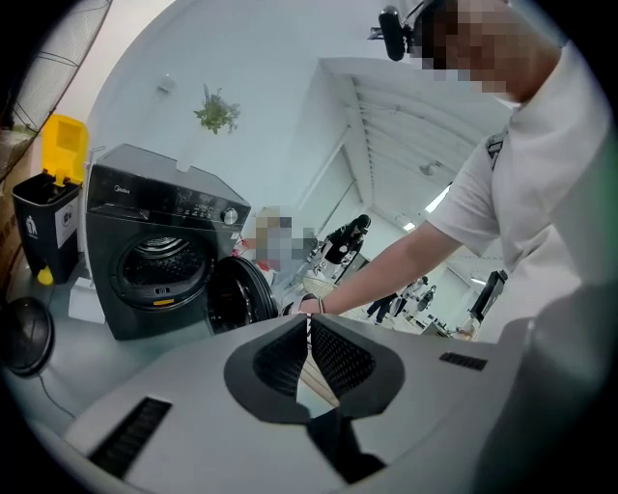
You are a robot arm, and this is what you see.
Q1. How far does point x=424, y=271 lie from the point of view of this shot? Tell me briefly.
A1. From where the picture was taken, point x=424, y=271 is about 0.30 m away.

Q2. How far does point x=352, y=147 lie from the point of view of this shot? Tell me briefly.
A2. From where the picture was taken, point x=352, y=147 is about 2.42 m away.

Q3. How far does point x=437, y=288 lie from the point of view of this shot? Tell me briefly.
A3. From where the picture was taken, point x=437, y=288 is about 4.33 m away.

